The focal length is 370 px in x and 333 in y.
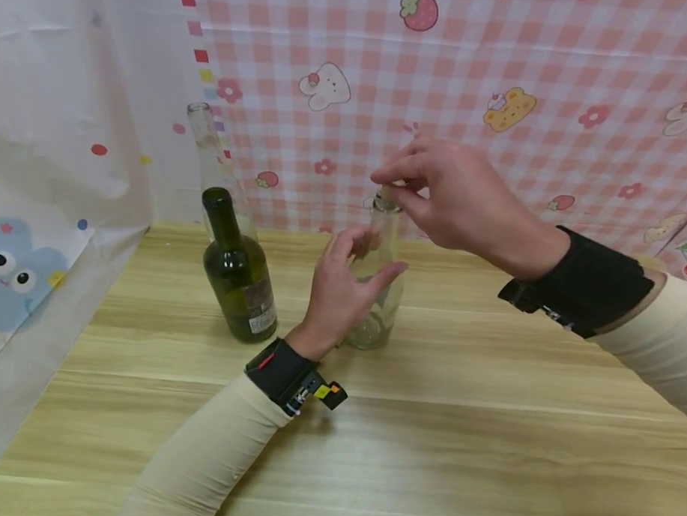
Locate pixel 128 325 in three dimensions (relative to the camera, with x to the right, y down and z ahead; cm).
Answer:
(-33.8, 11.8, 58.7)

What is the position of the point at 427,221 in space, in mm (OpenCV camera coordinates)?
(65, -32, 293)

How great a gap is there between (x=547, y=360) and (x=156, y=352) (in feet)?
1.912

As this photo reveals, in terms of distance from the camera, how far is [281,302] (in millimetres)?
634

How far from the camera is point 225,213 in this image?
39.6 centimetres

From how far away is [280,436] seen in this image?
487 mm

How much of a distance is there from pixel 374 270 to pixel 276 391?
18.2 centimetres

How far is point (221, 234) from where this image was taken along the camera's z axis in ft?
1.351

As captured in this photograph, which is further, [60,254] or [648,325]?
[60,254]

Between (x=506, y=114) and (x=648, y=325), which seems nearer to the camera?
(x=648, y=325)

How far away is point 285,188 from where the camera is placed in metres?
0.671

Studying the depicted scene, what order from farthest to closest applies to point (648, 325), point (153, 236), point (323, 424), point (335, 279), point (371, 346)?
point (153, 236), point (371, 346), point (323, 424), point (335, 279), point (648, 325)

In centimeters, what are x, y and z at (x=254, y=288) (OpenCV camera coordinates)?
(-11.2, 4.3, 47.1)

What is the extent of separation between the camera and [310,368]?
1.320 ft

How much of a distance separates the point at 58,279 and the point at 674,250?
3.341 feet

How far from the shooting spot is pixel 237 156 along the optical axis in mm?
620

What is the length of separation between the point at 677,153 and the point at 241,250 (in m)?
0.651

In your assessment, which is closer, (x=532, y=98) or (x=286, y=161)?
(x=532, y=98)

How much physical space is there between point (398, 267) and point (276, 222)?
0.385m

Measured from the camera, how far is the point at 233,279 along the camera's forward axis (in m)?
0.456

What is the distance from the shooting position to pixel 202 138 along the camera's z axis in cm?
47.8

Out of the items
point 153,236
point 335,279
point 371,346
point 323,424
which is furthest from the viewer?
point 153,236

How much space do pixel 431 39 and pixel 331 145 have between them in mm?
210
